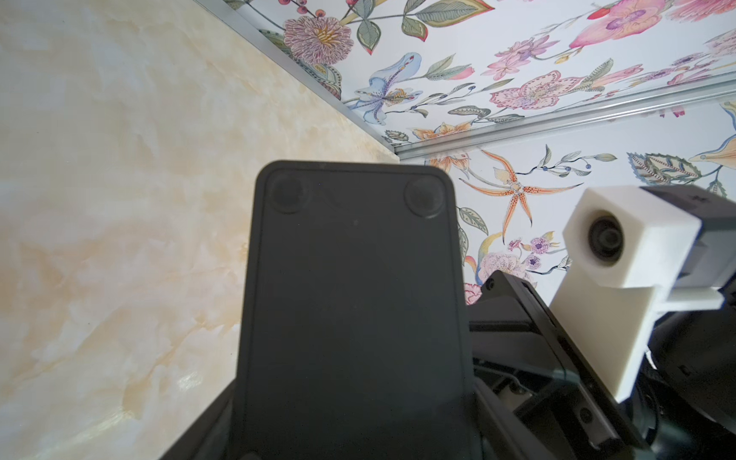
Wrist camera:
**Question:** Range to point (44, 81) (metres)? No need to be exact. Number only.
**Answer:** 0.14

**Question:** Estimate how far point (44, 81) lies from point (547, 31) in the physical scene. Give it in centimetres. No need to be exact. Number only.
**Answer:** 49

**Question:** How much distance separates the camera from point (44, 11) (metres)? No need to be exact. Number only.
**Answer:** 0.14

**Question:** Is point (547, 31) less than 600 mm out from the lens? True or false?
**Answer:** true

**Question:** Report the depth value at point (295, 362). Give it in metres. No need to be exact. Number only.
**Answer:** 0.08

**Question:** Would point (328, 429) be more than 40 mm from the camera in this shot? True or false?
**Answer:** true

